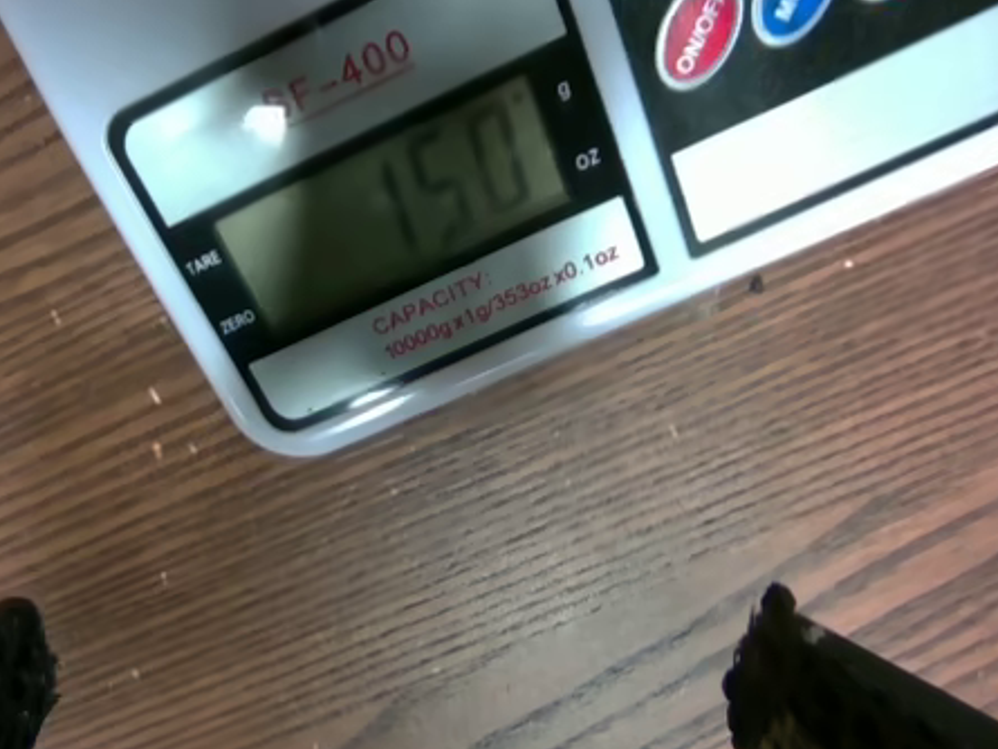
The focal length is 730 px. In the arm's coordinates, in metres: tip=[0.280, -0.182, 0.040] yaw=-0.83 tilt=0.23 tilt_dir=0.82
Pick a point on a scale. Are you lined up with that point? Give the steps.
Scale: pixel (431, 171)
Spot straight below the gripper: (407, 499)
Offset right in the image ≈ 0.003 m
Offset up in the image ≈ 0.061 m
Image right, in the arm's axes = (cos(yaw), sin(yaw)) = (cos(-0.83), sin(-0.83)) = (0.675, -0.738)
Image up, in the arm's axes = (-sin(yaw), cos(yaw)) = (0.738, 0.675)
Move = offset right · image right + offset up · image up = 0.003 · (0.675, -0.738) + 0.061 · (0.738, 0.675) = (0.047, 0.039) m
Goal = tip + move = (0.280, -0.182) + (0.047, 0.039) = (0.327, -0.143) m
Distance to move = √(0.047² + 0.039²) = 0.061 m
Lined up (within 0.02 m)? 0.061 ≥ 0.02, so no
